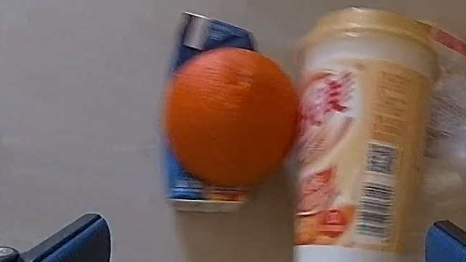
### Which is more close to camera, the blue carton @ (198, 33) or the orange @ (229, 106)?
the orange

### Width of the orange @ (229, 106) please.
68 millimeters

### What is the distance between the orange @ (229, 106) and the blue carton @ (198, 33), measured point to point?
65 millimeters

